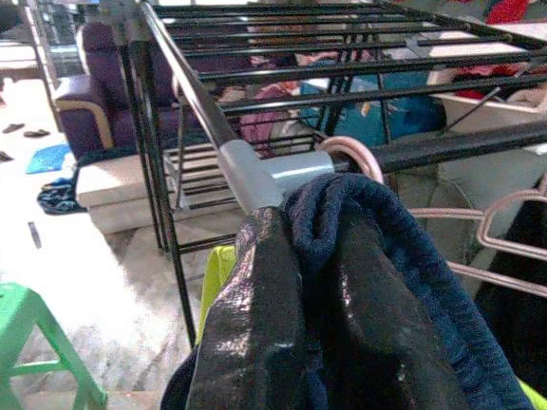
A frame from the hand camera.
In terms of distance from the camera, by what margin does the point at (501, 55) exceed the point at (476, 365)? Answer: Depth-wise, the point at (501, 55) exceeds the point at (476, 365) by 43 centimeters.
